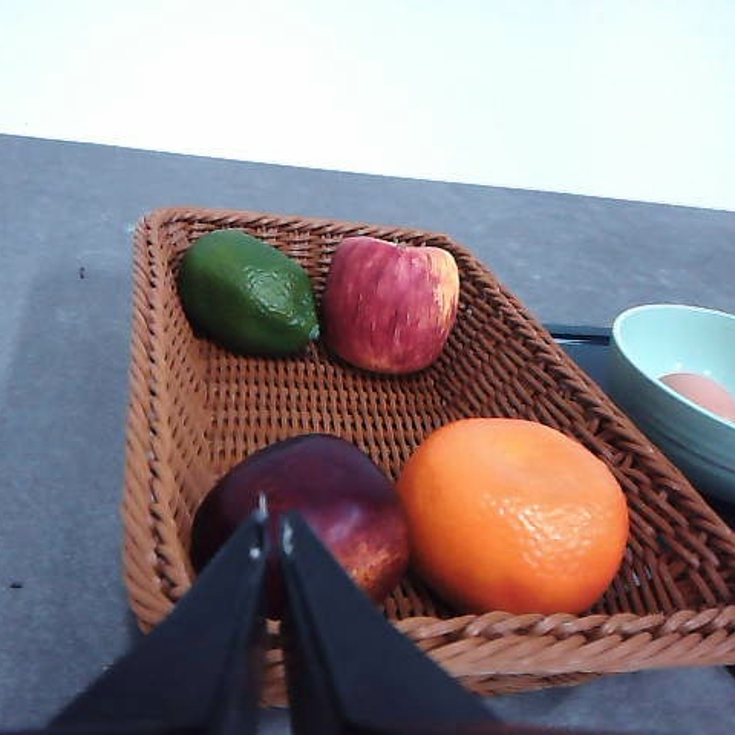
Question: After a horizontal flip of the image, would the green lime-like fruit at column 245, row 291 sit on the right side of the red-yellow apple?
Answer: yes

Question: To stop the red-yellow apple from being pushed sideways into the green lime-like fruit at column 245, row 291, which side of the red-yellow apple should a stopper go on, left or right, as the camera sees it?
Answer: left

